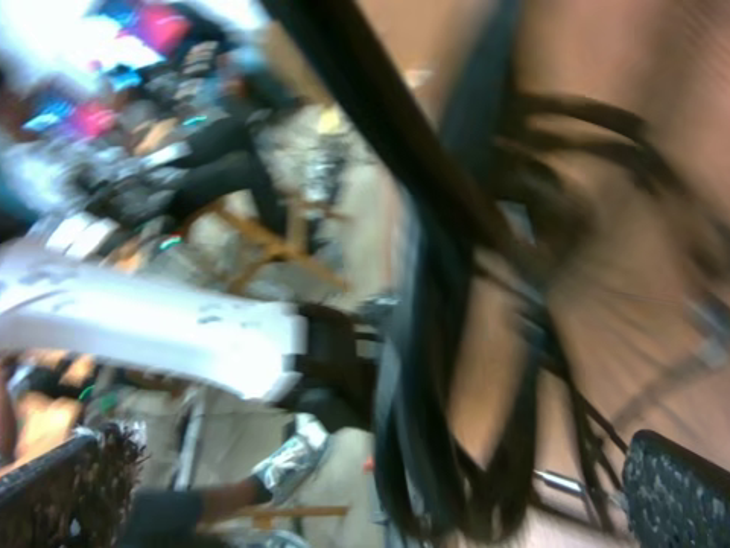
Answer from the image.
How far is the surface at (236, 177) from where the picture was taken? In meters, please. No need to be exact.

2.12 meters.

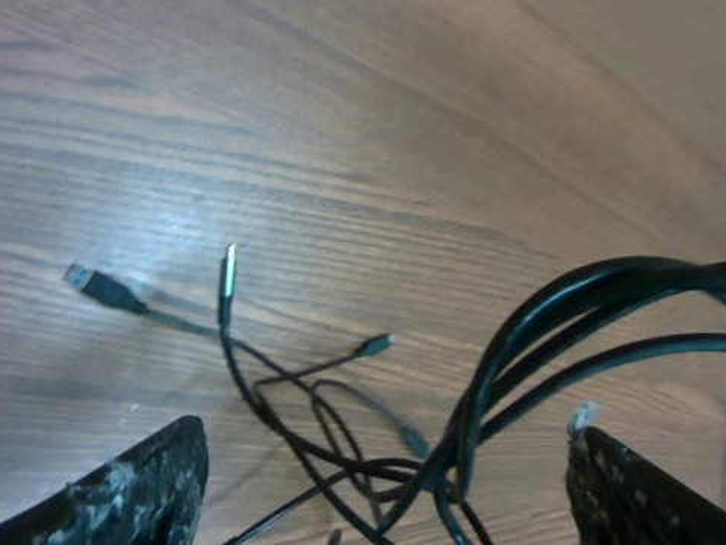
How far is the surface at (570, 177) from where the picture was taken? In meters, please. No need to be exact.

0.56 meters.

